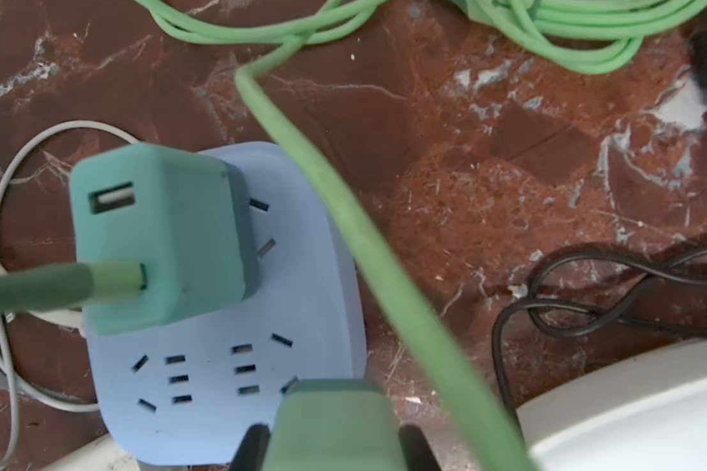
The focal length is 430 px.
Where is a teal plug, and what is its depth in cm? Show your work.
Pixel: (157, 200)
Opposite edges: (152, 145), (174, 321)
Size in pixels = √((174 − 152)² + (321 − 145)²) = 177 px
Actual size ≈ 3.9 cm
Depth = focal length × actual size ÷ size in pixels = 430 × 3.9 ÷ 177 = 9.5 cm
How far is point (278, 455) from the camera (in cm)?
7.4
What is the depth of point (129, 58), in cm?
19.3
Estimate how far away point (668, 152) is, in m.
0.139
